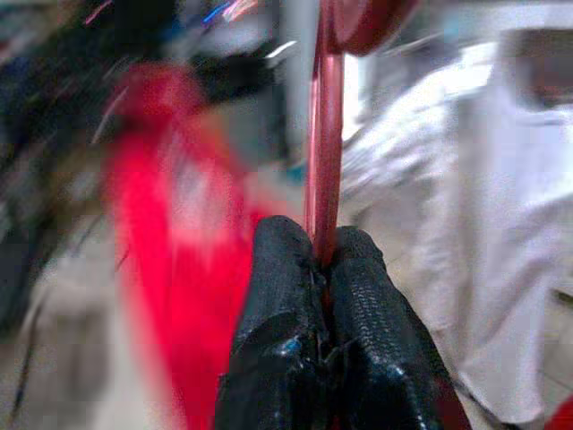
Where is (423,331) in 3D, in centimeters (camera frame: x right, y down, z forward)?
(2.5, 2.2, 6.6)

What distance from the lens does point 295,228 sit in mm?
85

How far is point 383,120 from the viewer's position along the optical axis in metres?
0.56

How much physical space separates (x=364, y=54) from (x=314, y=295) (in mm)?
44

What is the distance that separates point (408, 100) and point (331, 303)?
52.2 cm

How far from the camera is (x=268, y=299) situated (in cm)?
6.4

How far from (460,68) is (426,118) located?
15.5 cm

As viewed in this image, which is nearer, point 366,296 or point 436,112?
point 366,296

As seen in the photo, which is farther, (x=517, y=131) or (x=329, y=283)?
(x=517, y=131)

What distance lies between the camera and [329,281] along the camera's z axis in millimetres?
76

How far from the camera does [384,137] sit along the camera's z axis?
1.832 ft

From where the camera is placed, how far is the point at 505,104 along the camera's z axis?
0.52 m

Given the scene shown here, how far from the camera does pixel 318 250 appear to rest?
0.262 feet

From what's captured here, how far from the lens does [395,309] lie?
0.06m

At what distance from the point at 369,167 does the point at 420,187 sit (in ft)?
0.28

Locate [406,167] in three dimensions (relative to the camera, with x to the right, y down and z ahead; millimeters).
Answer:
(184, -65, 553)

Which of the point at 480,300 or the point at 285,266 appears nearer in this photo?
the point at 285,266

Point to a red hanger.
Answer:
(324,134)
